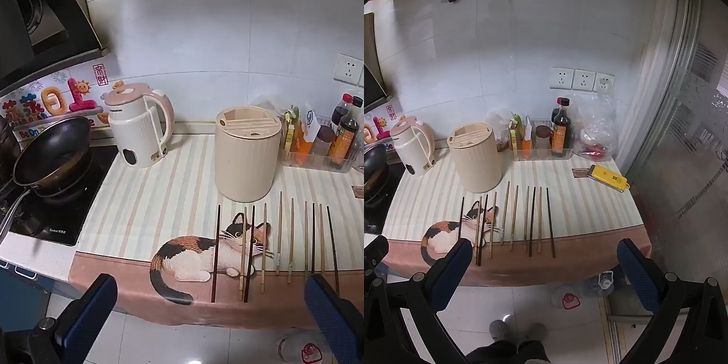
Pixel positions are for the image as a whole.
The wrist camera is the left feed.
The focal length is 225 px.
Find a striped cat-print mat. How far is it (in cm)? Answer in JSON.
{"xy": [149, 202], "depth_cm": 59.4}
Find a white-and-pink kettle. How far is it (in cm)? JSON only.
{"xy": [140, 128], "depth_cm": 56.4}
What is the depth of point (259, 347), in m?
1.01
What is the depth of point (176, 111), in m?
0.70
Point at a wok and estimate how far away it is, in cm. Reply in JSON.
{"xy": [54, 154], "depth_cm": 63.6}
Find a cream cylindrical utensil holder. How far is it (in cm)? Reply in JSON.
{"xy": [247, 154], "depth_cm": 45.2}
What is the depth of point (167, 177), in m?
0.65
